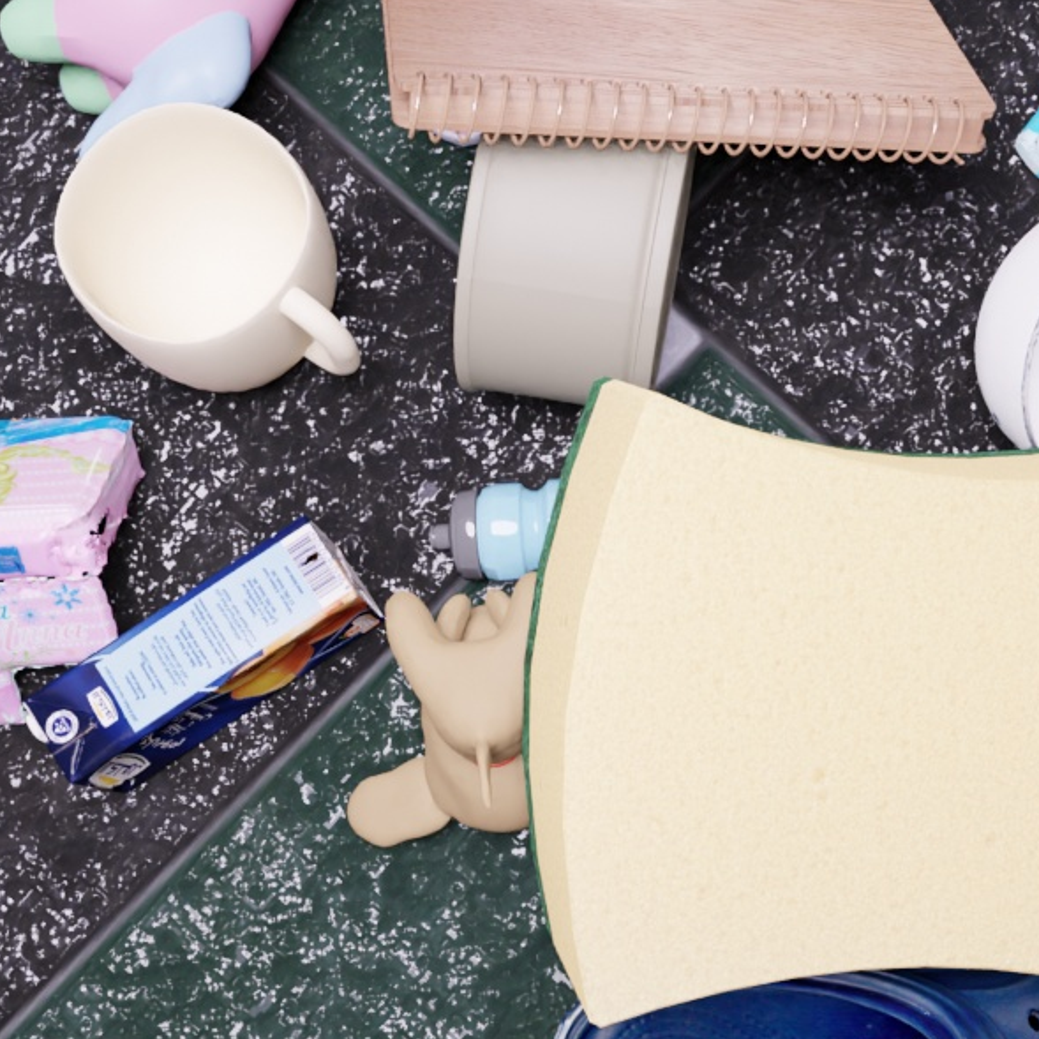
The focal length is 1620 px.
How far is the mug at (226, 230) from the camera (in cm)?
64.5
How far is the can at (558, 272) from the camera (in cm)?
62.6
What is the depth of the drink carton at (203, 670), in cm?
63.6
